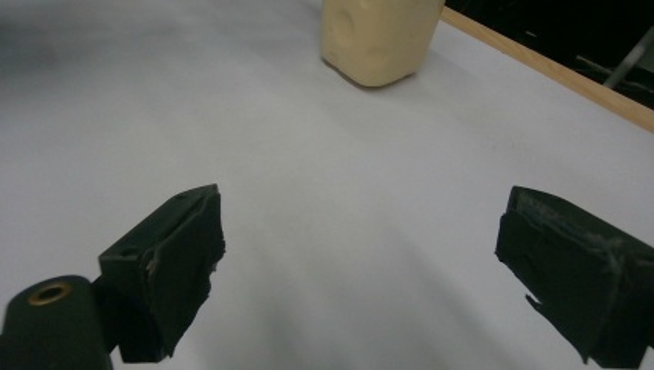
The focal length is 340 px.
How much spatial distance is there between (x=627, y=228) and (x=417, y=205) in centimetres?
14.8

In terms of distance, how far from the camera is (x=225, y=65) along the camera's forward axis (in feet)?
1.011

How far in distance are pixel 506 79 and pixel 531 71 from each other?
4.4cm

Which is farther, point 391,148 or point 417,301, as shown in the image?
point 391,148

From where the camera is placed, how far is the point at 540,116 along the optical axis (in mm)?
311

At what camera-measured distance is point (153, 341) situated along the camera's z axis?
65 mm

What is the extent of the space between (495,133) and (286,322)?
233mm

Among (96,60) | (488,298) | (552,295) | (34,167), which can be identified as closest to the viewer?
(552,295)

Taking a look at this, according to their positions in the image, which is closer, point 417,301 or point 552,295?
point 552,295

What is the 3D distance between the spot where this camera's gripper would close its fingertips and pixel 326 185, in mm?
115

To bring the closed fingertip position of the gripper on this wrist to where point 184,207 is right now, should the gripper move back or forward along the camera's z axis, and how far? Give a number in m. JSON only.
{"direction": "back", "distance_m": 0.034}

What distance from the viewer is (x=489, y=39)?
441 mm

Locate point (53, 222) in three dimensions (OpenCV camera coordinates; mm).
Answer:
(-154, 22, 188)

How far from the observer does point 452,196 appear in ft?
0.764

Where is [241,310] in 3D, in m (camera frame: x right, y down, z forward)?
(-0.043, 0.063, 0.168)

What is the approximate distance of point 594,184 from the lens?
0.845ft

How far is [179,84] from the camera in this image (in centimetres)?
28.3

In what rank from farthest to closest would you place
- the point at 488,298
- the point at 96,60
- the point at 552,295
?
1. the point at 96,60
2. the point at 488,298
3. the point at 552,295

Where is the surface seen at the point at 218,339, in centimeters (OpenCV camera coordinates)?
(-5.1, 7.4, 15.8)

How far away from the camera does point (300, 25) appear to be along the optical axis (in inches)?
14.86

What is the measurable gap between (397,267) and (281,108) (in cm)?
15.8

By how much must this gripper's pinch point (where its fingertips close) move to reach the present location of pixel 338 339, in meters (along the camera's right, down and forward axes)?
(-0.003, 0.070, 0.051)

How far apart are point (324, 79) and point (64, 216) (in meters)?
0.224

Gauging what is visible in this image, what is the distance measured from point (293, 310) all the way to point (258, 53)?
0.836 feet

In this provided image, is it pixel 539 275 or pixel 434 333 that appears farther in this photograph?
pixel 434 333

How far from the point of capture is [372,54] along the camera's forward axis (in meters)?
0.276

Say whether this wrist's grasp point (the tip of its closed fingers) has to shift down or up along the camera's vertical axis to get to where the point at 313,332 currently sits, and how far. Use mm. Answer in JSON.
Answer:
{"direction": "down", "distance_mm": 66}
